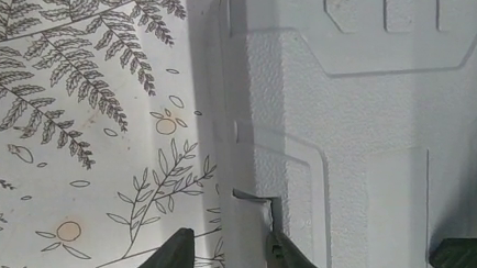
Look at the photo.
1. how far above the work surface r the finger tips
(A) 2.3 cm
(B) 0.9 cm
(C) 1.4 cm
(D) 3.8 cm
(D) 3.8 cm
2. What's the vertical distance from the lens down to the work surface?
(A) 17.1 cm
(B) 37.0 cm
(A) 17.1 cm
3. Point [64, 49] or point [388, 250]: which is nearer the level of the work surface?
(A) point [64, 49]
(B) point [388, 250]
(A) point [64, 49]
